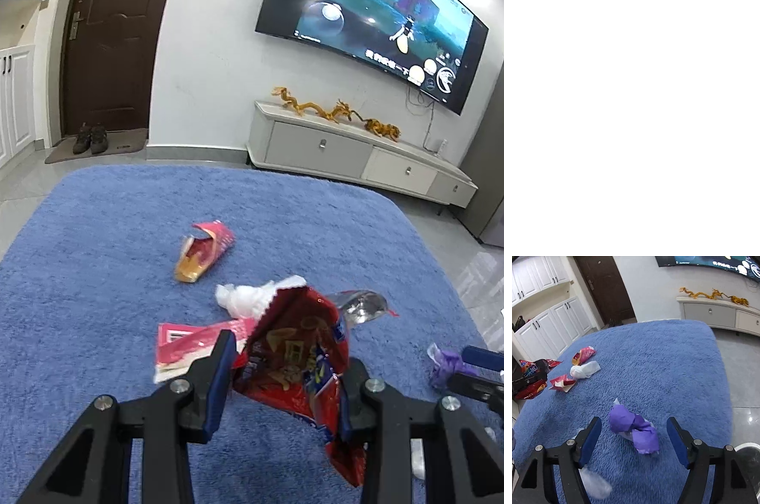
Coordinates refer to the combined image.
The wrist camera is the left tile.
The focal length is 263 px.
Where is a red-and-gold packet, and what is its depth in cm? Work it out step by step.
Position in the image: (205, 257)
Edges: (186, 239), (214, 264)
Span in the image = sqrt((214 - 186)**2 + (264 - 239)**2) = 38 px
Real span ~ 3.4 cm
Depth = focal length * real span / span in the image = 263 * 3.4 / 38 = 23.5 cm
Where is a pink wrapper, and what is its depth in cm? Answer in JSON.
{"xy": [192, 343], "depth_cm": 15.7}
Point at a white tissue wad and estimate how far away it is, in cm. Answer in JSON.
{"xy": [243, 298], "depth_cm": 19.7}
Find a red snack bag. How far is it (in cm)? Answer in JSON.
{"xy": [299, 355], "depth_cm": 10.4}
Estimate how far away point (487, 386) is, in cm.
13.9
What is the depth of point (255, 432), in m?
0.153
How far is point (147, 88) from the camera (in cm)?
145.9
